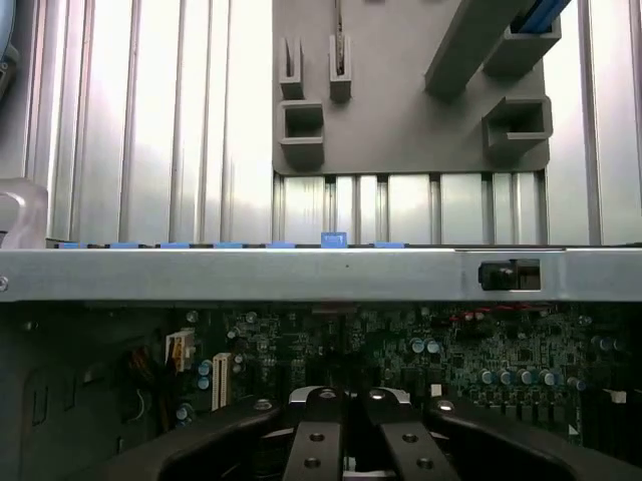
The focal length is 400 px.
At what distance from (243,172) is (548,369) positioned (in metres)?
0.260

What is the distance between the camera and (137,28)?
32.4cm

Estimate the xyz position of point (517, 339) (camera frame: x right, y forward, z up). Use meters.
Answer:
(0.135, 0.269, -0.064)

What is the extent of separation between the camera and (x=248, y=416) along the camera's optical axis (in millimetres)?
96

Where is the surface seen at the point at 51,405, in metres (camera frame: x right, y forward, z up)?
(-0.112, 0.163, -0.067)

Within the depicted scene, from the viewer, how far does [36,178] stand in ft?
1.020

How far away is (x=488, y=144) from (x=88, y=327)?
282mm

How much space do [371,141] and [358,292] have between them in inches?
7.96

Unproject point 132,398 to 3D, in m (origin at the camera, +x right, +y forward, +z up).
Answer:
(-0.109, 0.227, -0.089)

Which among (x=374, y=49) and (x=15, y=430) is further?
(x=374, y=49)

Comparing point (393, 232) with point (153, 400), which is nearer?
point (153, 400)

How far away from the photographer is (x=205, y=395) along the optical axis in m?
0.267

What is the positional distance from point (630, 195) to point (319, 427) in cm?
32.1

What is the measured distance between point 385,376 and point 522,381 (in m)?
0.090

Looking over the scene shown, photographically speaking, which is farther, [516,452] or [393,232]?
[393,232]

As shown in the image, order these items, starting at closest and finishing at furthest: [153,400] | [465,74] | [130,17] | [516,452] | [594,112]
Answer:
[516,452] < [153,400] < [465,74] < [594,112] < [130,17]

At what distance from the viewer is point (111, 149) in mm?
313

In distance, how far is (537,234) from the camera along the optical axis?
0.296 m

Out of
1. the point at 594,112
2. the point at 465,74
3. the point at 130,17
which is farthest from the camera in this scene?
the point at 130,17

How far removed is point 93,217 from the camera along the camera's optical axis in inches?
12.04

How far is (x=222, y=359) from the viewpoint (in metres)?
0.260

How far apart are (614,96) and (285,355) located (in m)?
0.319

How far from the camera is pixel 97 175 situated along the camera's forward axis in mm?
310
